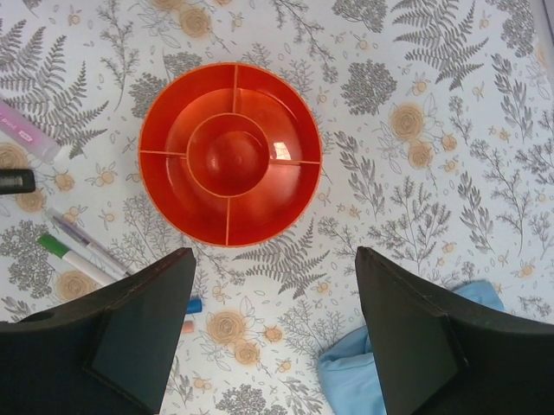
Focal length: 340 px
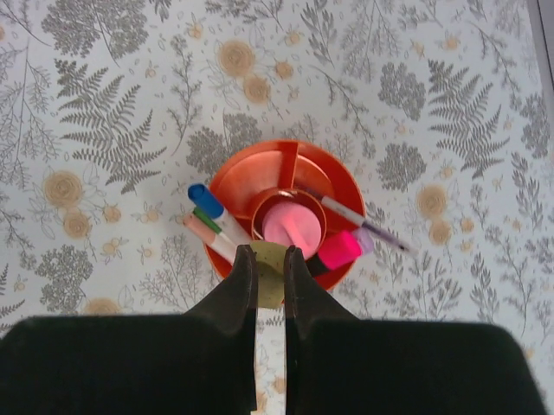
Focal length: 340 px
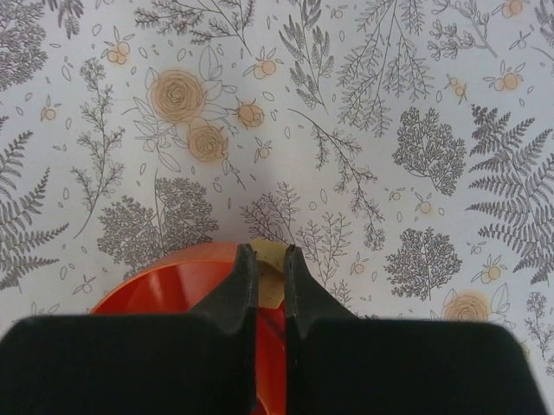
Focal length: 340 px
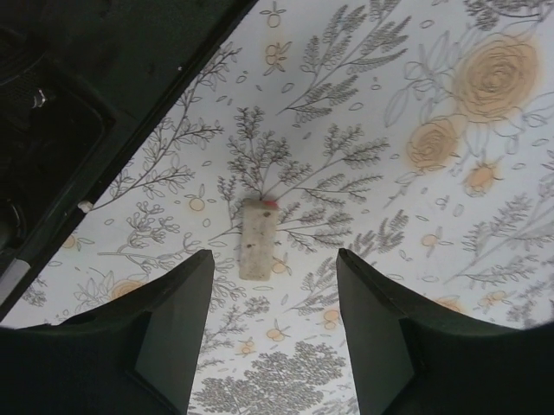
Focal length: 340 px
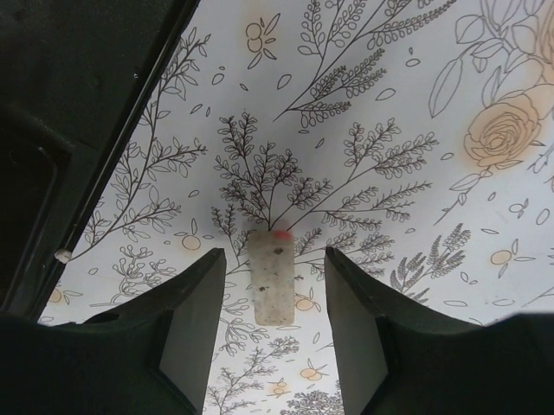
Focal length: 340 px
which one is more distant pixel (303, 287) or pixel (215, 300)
pixel (303, 287)

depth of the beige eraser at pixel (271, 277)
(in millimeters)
157

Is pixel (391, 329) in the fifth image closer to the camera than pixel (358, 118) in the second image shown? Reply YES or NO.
YES

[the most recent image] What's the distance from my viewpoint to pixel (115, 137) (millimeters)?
136

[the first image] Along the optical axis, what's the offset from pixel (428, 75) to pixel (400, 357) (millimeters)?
-280

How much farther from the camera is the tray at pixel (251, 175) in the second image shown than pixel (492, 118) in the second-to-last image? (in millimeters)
141

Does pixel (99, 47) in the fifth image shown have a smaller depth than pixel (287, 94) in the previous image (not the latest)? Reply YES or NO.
YES

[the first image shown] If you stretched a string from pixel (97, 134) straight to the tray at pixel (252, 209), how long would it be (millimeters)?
179

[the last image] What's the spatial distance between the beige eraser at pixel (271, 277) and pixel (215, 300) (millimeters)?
38

